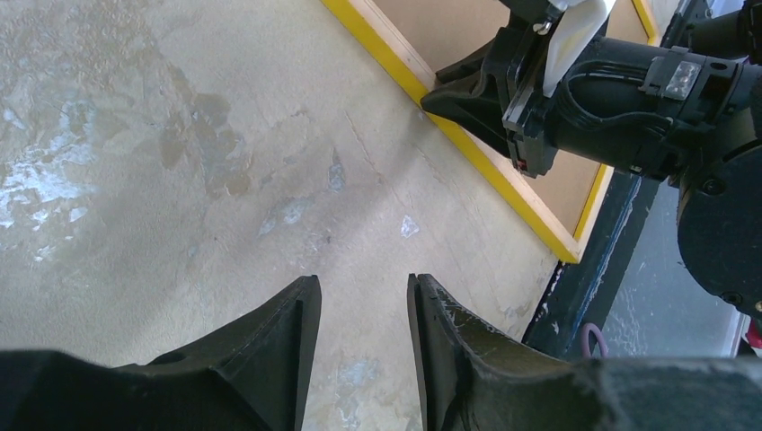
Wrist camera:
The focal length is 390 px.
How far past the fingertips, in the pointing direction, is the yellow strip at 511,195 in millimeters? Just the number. 165
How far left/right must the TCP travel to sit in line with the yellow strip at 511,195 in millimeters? 119 to the right
